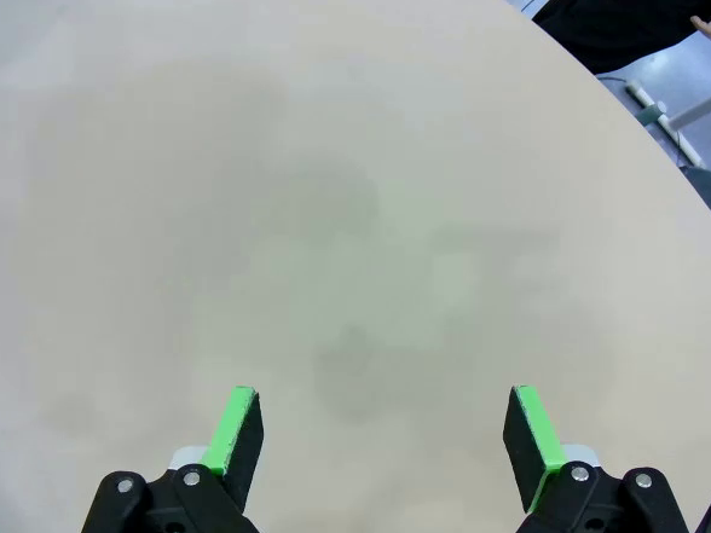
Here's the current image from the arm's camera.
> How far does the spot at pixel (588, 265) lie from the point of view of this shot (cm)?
29.3 centimeters.
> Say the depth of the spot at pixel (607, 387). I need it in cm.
28.0 centimeters.
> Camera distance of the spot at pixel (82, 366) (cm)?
23.2 centimeters.
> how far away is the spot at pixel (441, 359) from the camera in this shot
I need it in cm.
26.6 centimeters.
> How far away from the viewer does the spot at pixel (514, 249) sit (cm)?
28.5 centimeters.
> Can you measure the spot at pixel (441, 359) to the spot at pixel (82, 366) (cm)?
22.8 centimeters.
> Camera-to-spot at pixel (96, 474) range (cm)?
22.2 centimeters.
